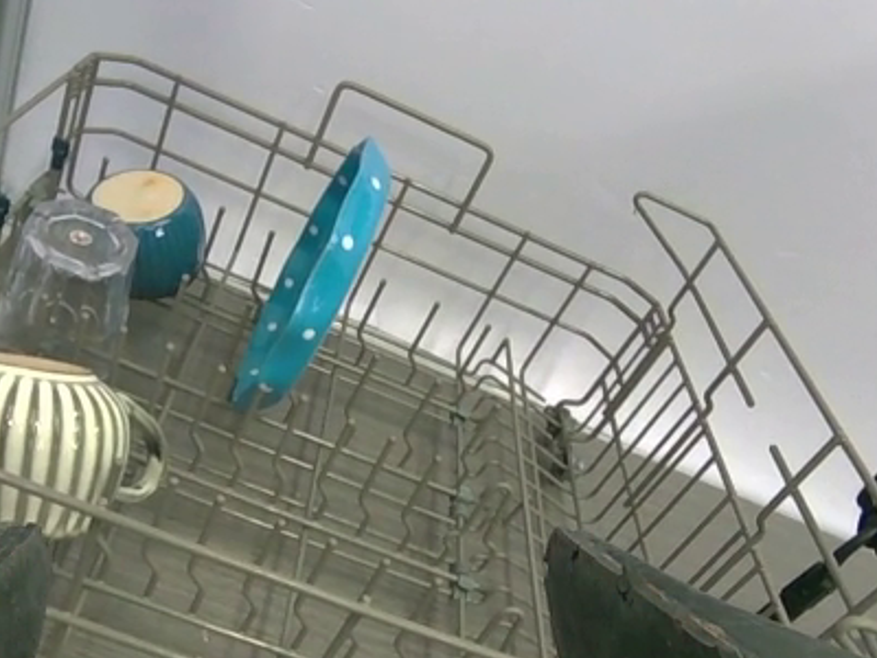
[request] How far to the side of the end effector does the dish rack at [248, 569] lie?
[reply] left: 21 mm
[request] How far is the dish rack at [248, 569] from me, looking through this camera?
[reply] 324 mm
